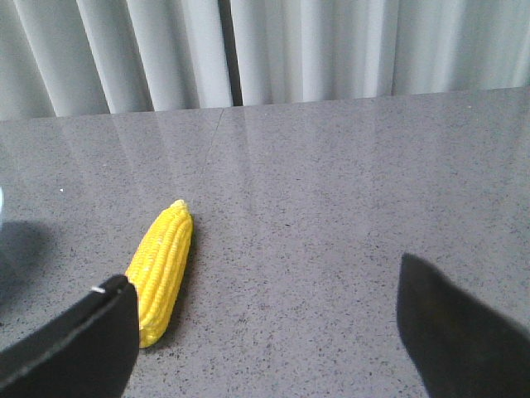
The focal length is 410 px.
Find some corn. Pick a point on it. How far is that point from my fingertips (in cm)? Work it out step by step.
Where the fingertips would meet: pixel (272, 301), depth ≈ 11.7 cm
Corn: pixel (155, 271), depth ≈ 35.1 cm
Ahead = object depth - fingertip depth = 35.1 - 11.7 = 23.4 cm
Right of the fingertips ≈ -9.5 cm
Down from the fingertips ≈ 3.8 cm
Straight-line distance = √(ahead² + right² + down²) = √(23.4² + (-9.5)² + 3.8²) = 25.5 cm
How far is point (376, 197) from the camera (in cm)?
49.0
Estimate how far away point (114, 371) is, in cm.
10.0
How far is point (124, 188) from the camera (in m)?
0.556
